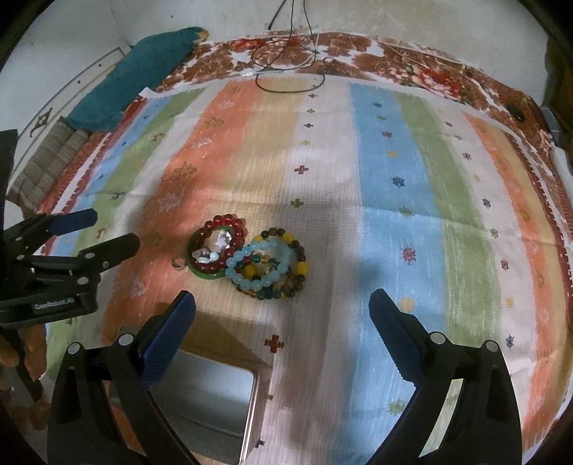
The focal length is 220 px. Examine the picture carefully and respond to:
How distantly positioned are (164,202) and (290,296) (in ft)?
0.766

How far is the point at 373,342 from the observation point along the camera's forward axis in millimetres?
191

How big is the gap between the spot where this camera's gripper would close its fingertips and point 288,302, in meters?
0.100

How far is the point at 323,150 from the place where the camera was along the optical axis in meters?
0.322

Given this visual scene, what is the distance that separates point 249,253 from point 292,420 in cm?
18.9

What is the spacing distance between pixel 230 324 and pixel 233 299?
0.028 m

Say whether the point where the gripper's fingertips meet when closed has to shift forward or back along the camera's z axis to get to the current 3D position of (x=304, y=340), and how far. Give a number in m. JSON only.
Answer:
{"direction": "forward", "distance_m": 0.072}

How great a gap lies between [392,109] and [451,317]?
0.415 m

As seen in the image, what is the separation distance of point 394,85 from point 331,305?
1.925ft

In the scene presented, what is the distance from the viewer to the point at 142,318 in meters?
0.215

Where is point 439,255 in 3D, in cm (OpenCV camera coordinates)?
(19.4, 2.7, 22.7)

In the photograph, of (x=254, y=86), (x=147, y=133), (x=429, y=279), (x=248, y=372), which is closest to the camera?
(x=248, y=372)

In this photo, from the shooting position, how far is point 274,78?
1.536ft

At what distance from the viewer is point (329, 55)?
51.6 cm

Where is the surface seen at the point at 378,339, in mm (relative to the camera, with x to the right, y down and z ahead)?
(94, 107, 192)

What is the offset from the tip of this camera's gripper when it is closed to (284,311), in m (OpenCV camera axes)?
(-0.003, 0.044, 0.090)

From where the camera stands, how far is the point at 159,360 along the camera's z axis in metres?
0.067

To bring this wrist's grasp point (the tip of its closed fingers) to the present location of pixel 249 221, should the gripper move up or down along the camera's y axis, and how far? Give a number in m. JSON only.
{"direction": "up", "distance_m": 0.052}

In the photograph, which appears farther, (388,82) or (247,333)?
(388,82)

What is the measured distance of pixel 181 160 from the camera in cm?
34.1

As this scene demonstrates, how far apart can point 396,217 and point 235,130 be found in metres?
0.308

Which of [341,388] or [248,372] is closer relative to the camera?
[248,372]

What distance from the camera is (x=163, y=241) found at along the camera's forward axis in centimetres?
26.6

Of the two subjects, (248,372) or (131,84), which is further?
(131,84)

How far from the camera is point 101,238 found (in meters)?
0.279

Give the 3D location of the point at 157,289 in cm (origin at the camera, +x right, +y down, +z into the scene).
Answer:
(-15.8, 6.9, 23.3)

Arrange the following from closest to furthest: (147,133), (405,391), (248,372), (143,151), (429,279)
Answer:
1. (248,372)
2. (405,391)
3. (429,279)
4. (143,151)
5. (147,133)
